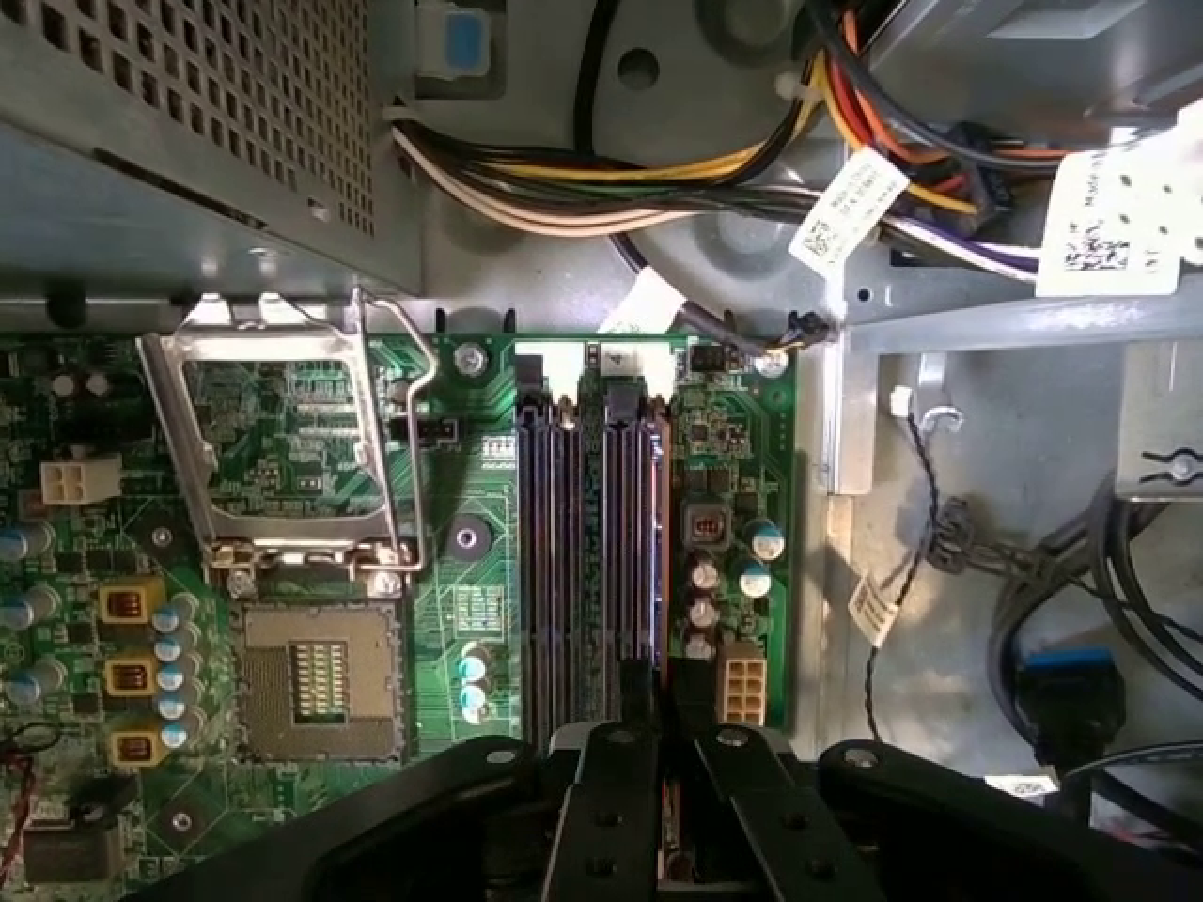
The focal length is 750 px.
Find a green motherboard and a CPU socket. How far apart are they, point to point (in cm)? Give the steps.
Green motherboard: at (470, 545), depth ~ 18.3 cm
CPU socket: at (309, 684), depth ~ 18.7 cm
Difference across the image ~ 5.5 cm
Depth difference = 18.7 - 18.3 = 0.4 cm
Distance = sqrt(difference across the image**2 + depth difference**2) = sqrt(5.5**2 + 0.4**2) = 5.5 cm
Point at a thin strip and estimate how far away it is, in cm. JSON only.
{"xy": [666, 545], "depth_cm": 17.3}
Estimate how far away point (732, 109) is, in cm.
18.2
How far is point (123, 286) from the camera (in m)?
0.157
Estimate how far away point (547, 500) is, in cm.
17.8
